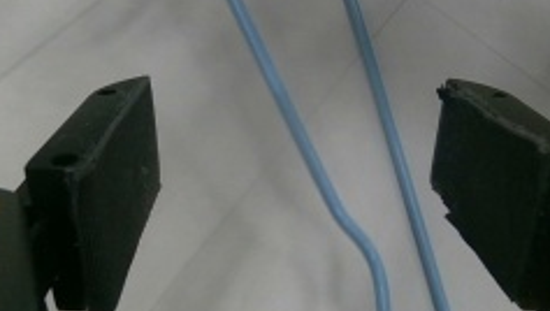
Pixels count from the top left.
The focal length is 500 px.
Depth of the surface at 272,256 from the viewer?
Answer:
0.166 m
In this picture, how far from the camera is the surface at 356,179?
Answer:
0.185 m
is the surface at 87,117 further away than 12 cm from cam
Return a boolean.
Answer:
false
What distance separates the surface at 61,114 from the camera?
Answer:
0.168 m
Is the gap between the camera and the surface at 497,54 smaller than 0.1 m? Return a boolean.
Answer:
false
